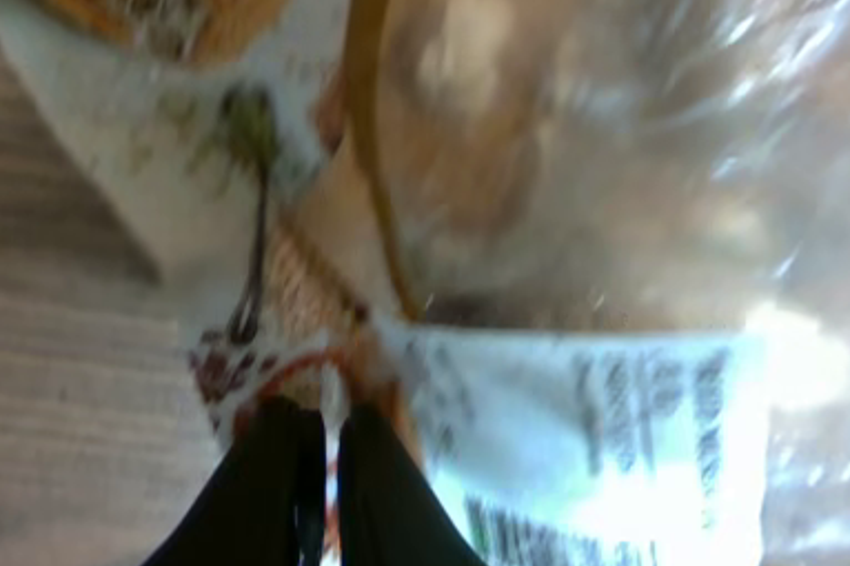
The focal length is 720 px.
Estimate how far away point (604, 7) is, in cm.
9.3
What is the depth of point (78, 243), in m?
0.103
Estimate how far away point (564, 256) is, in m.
0.104
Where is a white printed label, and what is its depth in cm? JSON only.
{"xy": [593, 433], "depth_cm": 10.1}
